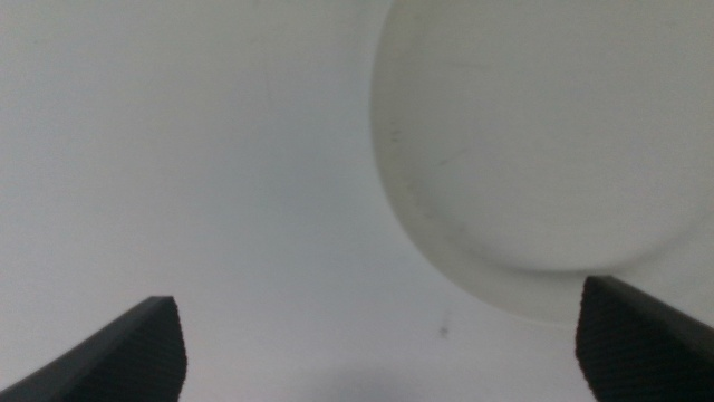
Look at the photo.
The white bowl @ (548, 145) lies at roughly 0.22m from the camera.
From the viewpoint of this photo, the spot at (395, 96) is 0.22m away.
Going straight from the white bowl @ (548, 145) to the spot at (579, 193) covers 0.03m.
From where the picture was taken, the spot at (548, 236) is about 0.23m away.
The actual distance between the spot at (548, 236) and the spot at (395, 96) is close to 0.09m.
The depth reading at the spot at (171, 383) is 0.11m.
